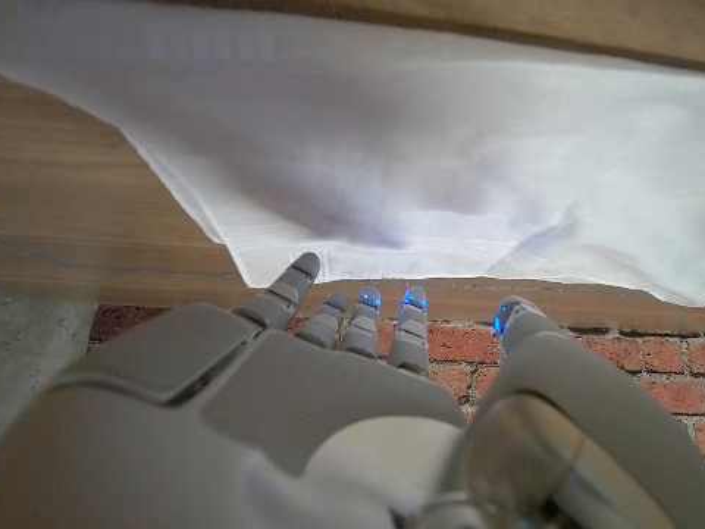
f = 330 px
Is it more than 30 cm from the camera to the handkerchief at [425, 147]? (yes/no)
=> No
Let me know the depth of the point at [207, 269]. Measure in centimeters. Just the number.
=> 34.6
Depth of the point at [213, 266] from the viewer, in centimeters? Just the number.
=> 33.3
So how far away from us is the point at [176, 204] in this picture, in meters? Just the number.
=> 0.206
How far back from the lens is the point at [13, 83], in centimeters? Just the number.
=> 12.6
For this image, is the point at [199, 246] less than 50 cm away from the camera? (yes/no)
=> Yes
